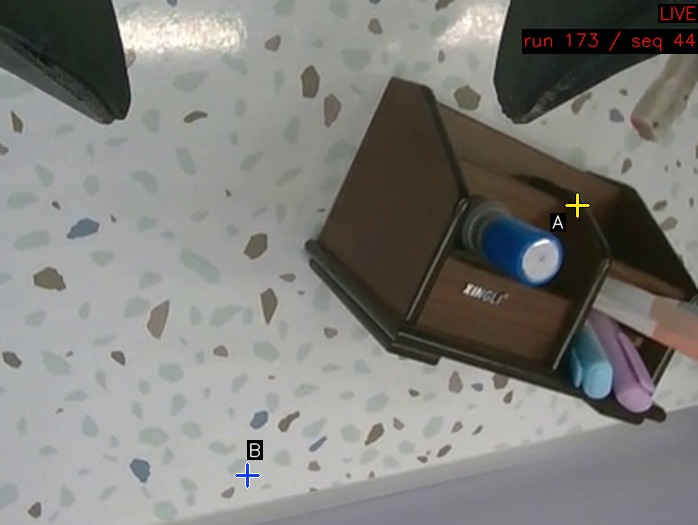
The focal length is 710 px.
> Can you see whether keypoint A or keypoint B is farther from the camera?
keypoint B
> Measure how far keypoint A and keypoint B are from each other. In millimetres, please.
307
